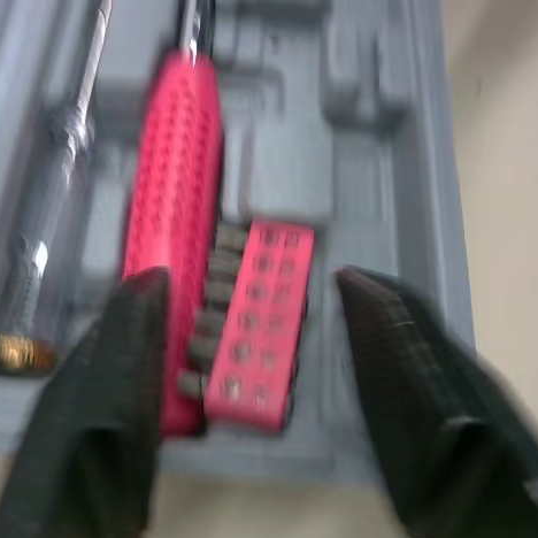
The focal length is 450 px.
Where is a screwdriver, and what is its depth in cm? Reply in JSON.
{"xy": [177, 178], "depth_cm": 11.3}
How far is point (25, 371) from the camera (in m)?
0.103
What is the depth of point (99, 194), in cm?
12.4
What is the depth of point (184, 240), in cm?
10.8
